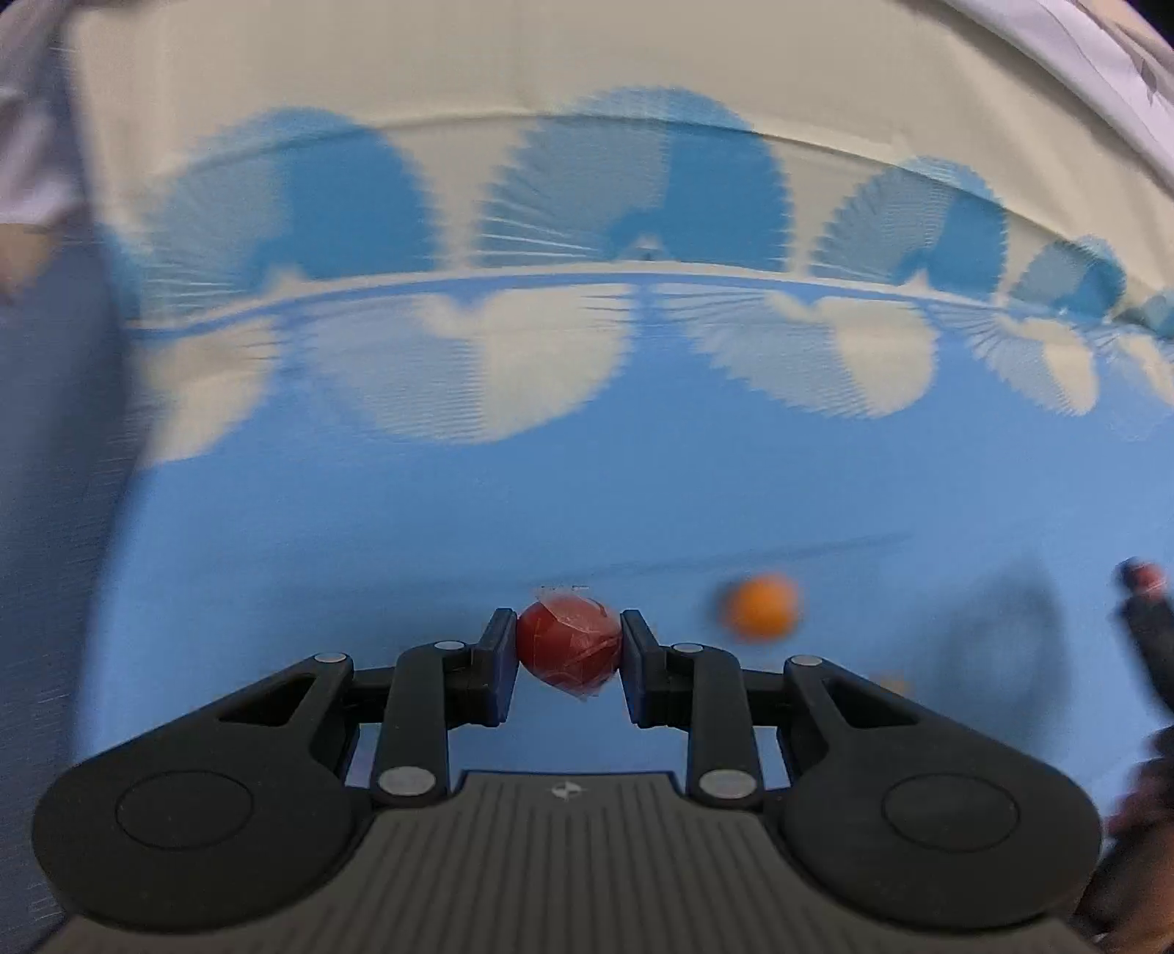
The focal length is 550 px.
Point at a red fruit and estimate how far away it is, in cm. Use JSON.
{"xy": [569, 637], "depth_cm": 12.9}
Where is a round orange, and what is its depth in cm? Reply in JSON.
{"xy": [764, 607], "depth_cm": 27.2}
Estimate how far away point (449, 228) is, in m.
0.386
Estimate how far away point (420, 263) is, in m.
0.402
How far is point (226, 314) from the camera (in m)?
0.380
